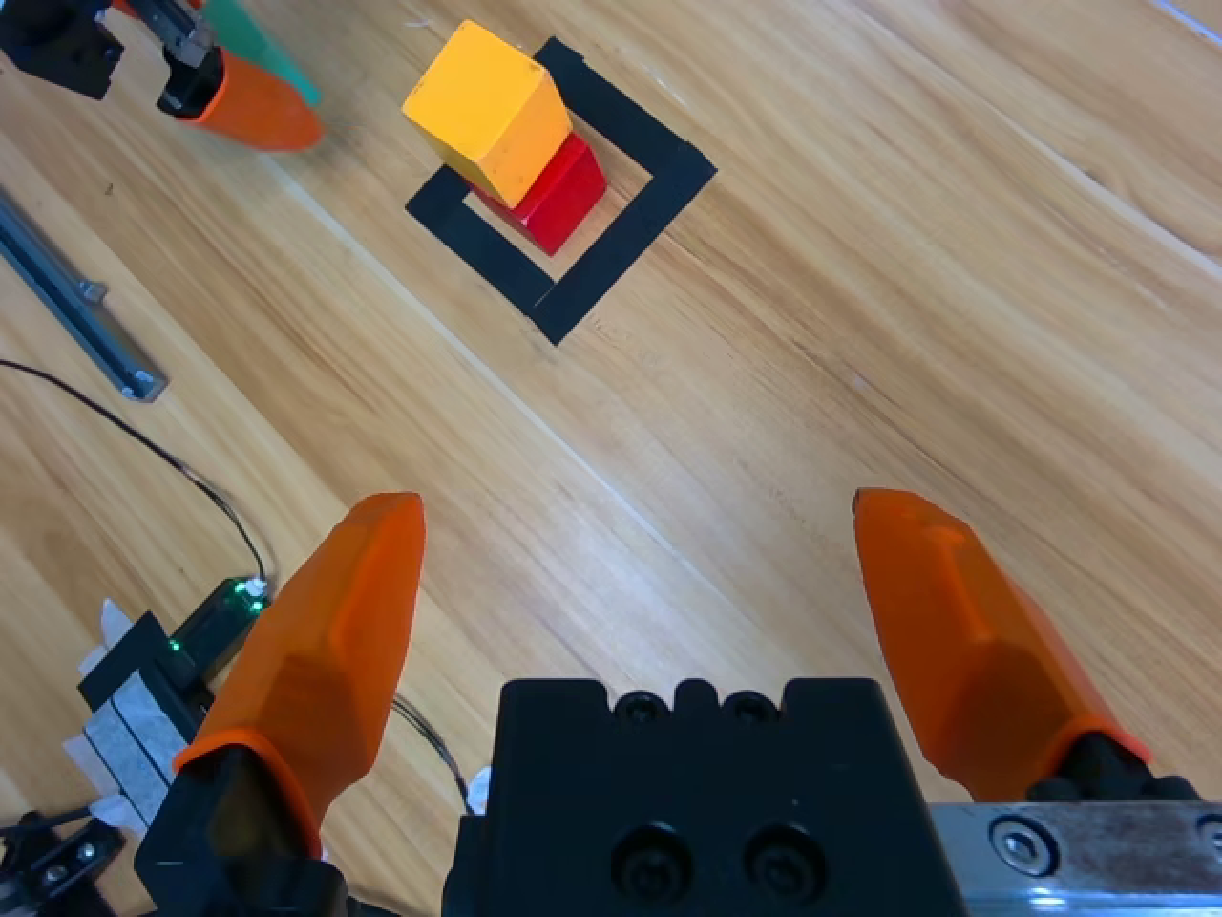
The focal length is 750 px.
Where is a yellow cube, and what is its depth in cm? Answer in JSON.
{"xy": [485, 104], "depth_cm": 25.6}
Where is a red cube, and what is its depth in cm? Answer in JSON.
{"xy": [569, 186], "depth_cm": 30.2}
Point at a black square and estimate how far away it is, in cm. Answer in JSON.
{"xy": [554, 304], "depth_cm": 33.0}
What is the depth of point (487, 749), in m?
0.322
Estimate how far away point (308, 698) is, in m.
0.097
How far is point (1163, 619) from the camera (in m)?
0.273
